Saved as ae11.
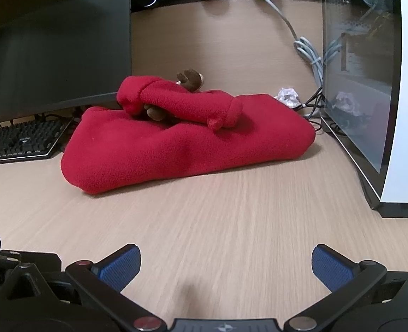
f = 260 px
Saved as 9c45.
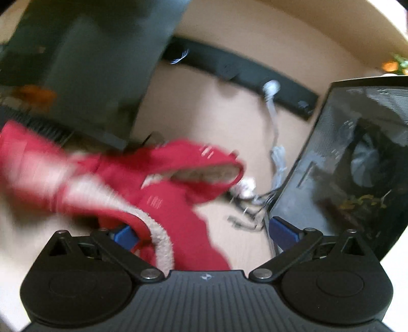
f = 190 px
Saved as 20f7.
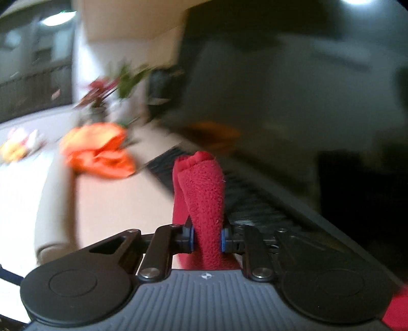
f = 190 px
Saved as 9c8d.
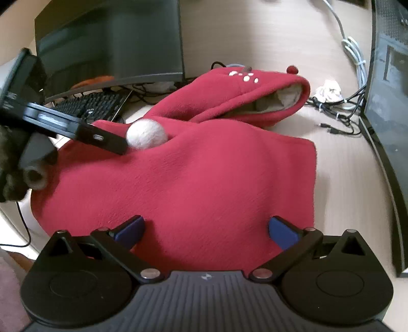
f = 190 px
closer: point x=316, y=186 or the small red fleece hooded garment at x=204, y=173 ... small red fleece hooded garment at x=204, y=173
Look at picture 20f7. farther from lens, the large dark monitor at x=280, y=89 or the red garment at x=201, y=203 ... large dark monitor
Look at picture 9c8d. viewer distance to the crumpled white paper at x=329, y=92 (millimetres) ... 355
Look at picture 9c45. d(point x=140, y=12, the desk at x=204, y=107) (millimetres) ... 307
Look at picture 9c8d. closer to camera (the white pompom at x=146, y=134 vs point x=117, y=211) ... point x=117, y=211
